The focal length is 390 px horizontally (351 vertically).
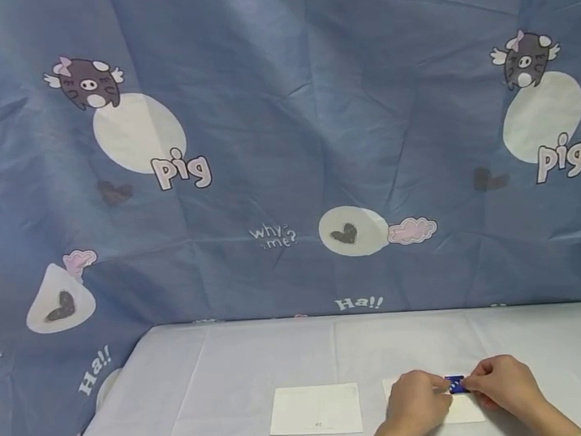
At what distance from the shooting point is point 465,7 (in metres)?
0.466

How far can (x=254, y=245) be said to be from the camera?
0.727 meters

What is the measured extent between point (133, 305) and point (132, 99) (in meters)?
0.435

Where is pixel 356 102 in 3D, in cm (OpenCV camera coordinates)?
(9.6, -18.5, 55.8)

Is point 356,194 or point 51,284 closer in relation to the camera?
point 51,284

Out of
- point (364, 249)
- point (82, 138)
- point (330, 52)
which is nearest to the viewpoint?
point (330, 52)

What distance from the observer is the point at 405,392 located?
553 millimetres

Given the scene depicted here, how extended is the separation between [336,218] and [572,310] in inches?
21.44

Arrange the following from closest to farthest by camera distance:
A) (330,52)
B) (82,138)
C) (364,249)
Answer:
(330,52), (82,138), (364,249)

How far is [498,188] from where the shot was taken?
0.581m

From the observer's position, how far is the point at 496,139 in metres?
0.535

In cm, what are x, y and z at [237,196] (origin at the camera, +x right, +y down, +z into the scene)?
(-8.9, -4.0, 66.8)

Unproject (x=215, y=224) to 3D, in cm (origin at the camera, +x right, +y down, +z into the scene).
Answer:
(-13.5, 1.4, 71.3)

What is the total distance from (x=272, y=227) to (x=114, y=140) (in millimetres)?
293

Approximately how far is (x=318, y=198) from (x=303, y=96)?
0.612ft

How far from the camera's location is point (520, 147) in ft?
1.798

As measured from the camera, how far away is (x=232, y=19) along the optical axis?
0.497 metres

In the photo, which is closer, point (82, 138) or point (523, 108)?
point (523, 108)

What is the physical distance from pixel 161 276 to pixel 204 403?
0.867ft

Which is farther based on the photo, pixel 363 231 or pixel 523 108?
pixel 363 231

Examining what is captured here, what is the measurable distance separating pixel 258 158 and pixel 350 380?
0.448 m

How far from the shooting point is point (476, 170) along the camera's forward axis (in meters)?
0.574

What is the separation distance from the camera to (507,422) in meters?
0.552
